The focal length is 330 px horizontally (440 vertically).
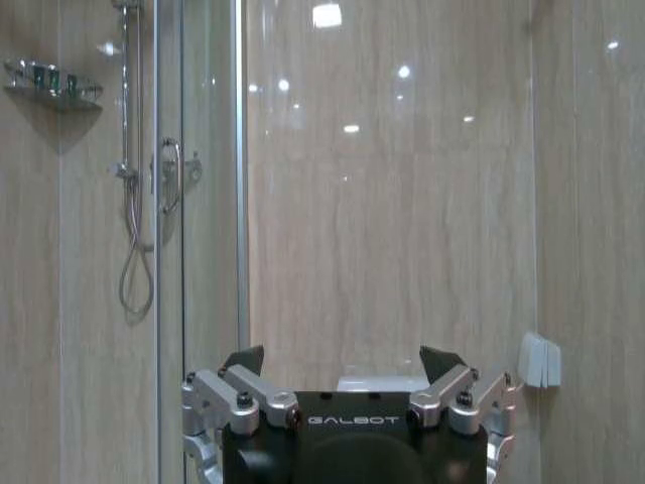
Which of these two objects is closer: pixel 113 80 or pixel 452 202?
pixel 452 202

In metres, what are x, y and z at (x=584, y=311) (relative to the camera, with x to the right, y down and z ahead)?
(0.705, 0.130, 0.890)

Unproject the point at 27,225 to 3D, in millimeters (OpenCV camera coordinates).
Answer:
(-1180, -65, 1299)

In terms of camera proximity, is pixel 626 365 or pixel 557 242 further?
pixel 557 242

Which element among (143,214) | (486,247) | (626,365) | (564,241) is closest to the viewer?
(626,365)

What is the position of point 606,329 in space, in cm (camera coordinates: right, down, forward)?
(69.1, 15.1, 80.4)

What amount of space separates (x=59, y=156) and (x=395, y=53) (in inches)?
57.58

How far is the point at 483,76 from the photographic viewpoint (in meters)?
1.197

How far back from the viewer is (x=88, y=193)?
4.628 ft

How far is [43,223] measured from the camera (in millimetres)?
1361

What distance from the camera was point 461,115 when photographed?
3.959 ft

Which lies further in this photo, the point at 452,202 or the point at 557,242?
the point at 452,202

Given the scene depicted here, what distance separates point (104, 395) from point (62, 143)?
83.9 centimetres

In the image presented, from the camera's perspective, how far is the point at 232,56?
128.6 cm

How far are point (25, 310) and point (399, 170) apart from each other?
150.9 cm

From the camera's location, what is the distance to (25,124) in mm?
1307

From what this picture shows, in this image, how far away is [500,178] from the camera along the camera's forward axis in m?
1.181

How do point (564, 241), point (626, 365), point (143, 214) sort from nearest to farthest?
point (626, 365) → point (564, 241) → point (143, 214)

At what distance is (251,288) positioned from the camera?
130.8 cm

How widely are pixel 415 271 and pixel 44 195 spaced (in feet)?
5.031

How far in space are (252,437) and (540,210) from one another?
1.270 metres

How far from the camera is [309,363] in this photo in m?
1.267

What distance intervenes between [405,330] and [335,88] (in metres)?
0.743
